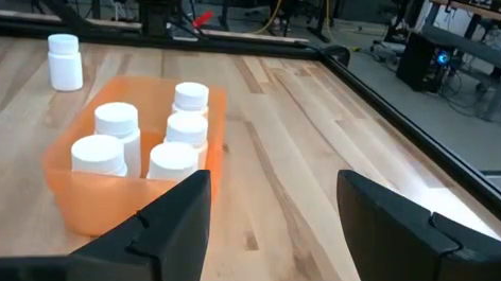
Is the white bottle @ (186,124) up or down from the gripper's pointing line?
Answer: In the gripper's frame, the vertical direction toward the white bottle @ (186,124) is down.
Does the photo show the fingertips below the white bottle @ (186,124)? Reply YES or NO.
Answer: YES.
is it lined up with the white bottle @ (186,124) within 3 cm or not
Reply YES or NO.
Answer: NO.
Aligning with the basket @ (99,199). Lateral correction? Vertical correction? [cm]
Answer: Move 11.5 cm to the left and 7.2 cm down to align with the basket @ (99,199).
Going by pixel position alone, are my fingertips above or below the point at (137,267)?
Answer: In the camera image, the fingertips are above the point at (137,267).
